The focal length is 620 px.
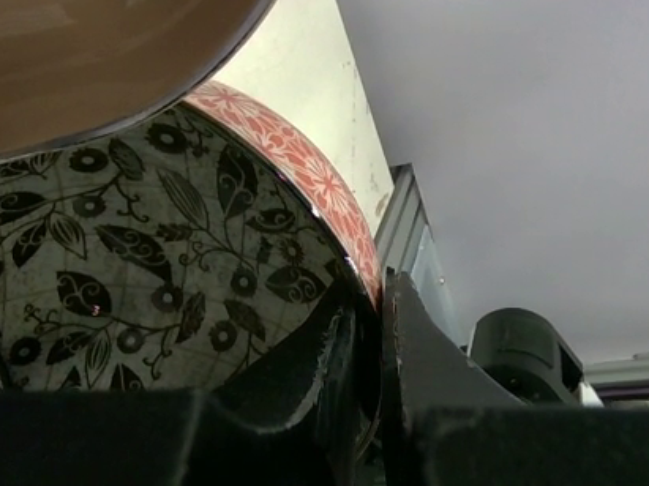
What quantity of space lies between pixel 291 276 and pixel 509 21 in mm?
467

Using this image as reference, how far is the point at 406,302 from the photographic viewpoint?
0.12m

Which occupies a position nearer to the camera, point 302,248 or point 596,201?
point 302,248

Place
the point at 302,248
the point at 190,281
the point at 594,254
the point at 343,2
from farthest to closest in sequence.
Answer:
the point at 594,254 → the point at 343,2 → the point at 190,281 → the point at 302,248

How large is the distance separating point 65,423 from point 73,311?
0.520 feet

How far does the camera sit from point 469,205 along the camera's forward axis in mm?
658

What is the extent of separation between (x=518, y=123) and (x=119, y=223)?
0.49 m

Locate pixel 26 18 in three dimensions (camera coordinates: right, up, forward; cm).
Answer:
(-4.7, 3.5, 10.1)

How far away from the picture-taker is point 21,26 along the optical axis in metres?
0.10

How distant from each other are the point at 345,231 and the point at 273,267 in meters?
0.05

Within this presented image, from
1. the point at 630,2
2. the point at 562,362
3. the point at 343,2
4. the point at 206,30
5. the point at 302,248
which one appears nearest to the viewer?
the point at 206,30

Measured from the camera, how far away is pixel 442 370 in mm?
86

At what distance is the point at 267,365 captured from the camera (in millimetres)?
99

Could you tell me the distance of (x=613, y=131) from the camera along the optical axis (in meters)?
0.57

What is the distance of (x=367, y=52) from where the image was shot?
598 millimetres

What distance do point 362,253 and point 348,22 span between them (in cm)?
50.4

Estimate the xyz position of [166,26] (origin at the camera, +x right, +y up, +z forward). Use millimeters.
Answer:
(-24, 34, 97)

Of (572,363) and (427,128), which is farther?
(427,128)

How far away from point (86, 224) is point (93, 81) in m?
0.09

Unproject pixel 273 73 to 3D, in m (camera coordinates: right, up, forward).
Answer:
(-0.032, 0.110, 0.402)

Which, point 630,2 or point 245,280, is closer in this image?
point 245,280

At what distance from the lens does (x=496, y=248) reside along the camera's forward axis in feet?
2.22

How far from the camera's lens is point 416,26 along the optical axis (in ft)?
1.87
